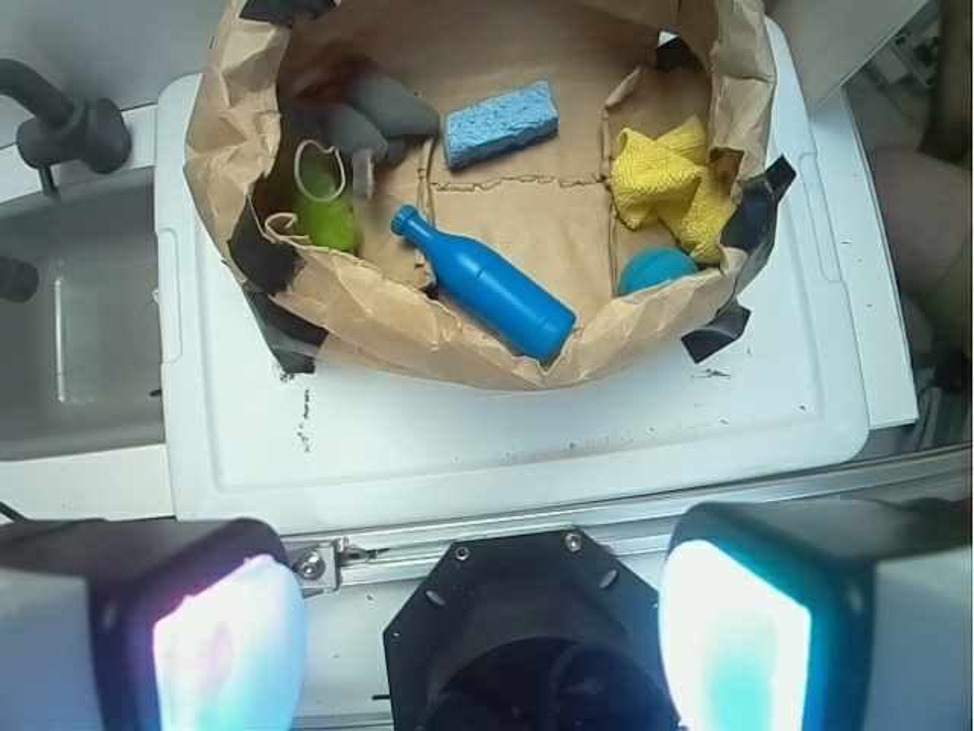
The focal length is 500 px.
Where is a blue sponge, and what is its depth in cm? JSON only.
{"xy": [499, 127], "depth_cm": 27.8}
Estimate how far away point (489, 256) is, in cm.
26.2
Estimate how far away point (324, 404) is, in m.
0.293
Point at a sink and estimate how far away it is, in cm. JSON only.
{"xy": [75, 326], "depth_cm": 31.6}
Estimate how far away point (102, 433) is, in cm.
30.6
